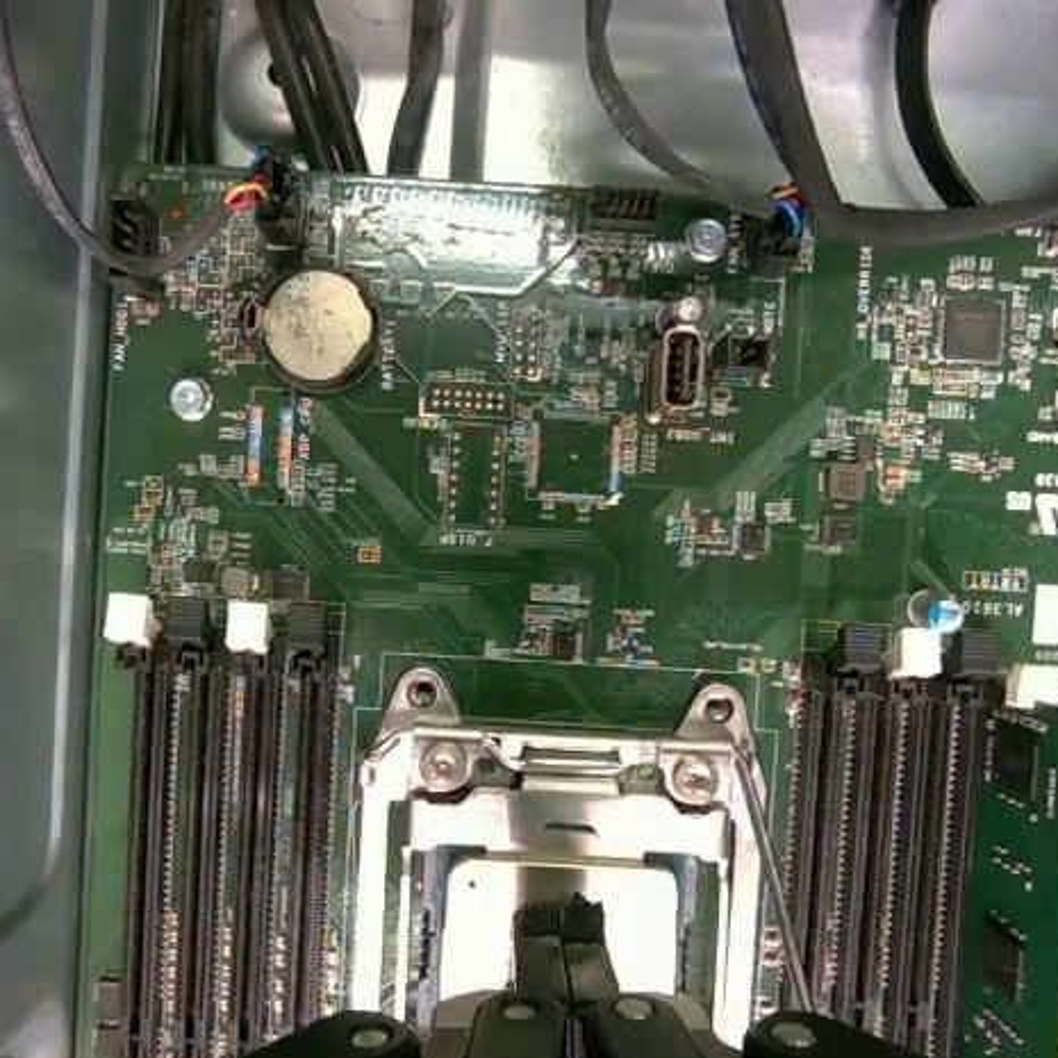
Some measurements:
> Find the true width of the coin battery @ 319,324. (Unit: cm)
2.2 centimeters
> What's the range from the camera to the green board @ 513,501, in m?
0.169 meters
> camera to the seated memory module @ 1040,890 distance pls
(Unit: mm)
146 millimeters
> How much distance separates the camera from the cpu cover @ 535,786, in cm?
16.4 centimeters
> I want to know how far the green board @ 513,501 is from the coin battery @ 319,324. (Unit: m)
0.048 meters
